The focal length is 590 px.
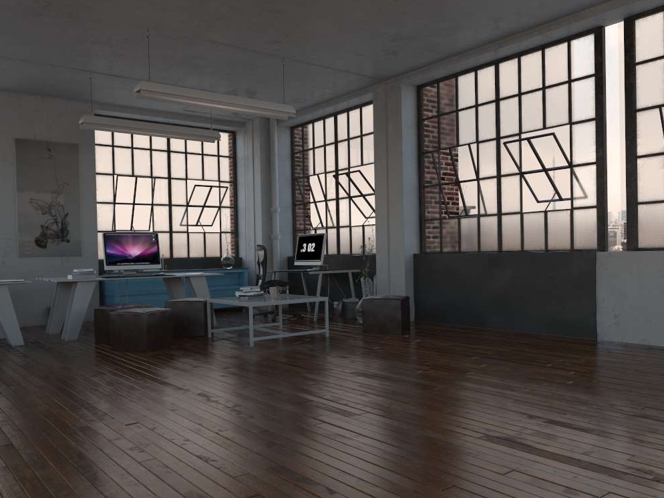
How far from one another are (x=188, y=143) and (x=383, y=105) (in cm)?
375

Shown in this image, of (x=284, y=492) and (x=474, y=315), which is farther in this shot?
(x=474, y=315)

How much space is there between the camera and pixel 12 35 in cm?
619

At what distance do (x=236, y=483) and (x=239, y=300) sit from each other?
4.10 meters

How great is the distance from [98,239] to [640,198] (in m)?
7.48

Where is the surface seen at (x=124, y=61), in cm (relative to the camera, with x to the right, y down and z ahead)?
(-245, -222, 707)

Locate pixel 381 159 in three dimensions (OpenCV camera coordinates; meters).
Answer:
(0.68, -1.24, 8.19)

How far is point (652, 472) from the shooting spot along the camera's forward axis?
7.86 ft

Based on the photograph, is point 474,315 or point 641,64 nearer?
point 641,64

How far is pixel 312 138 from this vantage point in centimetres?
1000

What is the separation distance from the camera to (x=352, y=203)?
40.8m

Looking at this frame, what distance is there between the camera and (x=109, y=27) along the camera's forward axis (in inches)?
238

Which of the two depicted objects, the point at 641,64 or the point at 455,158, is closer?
the point at 641,64

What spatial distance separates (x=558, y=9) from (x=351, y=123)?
3896 mm

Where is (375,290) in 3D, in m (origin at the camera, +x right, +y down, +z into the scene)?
(0.61, 0.58, 8.32)

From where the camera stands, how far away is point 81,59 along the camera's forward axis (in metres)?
6.99

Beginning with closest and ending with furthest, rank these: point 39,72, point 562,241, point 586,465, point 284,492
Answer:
point 284,492 < point 586,465 < point 562,241 < point 39,72

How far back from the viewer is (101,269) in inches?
358

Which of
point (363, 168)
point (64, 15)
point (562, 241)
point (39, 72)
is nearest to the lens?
point (64, 15)

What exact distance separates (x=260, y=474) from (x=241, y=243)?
27.2 feet

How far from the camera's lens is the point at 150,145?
9752 mm

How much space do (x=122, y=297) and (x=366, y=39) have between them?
5060mm

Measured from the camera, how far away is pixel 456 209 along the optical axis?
772 cm
